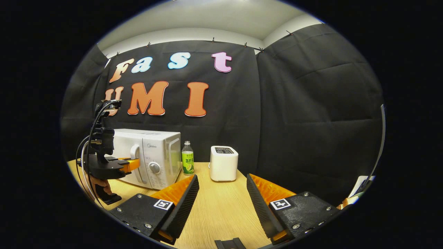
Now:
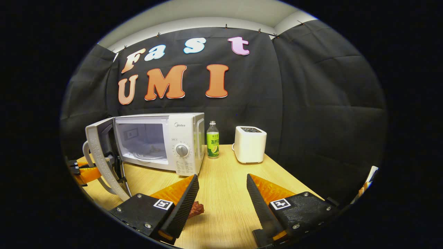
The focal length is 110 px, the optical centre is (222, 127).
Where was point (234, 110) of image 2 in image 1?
[211, 129]
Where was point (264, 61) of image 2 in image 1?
[245, 79]
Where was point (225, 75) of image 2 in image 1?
[205, 94]
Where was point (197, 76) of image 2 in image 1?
[178, 93]
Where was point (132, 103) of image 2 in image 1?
[116, 116]
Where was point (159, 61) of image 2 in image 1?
[144, 74]
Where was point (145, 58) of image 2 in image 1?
[132, 70]
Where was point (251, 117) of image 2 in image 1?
[229, 136]
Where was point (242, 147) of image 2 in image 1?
[215, 166]
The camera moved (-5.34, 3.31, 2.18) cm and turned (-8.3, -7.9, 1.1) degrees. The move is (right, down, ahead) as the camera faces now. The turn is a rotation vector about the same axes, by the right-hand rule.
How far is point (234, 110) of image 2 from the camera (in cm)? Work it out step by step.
Match in image 1: (211, 129)
Lens distortion: small
With the camera's turn undone = (211, 129) rotated by (8.3, 7.9, -1.1) degrees = (226, 113)
Shift in x = 226 - 234 = -8 px, too small to triangulate
Depth ≈ 75.6 cm
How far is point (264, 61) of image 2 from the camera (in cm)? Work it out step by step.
Match in image 1: (245, 79)
Lens distortion: too large to triangulate
Depth ≈ 69.3 cm
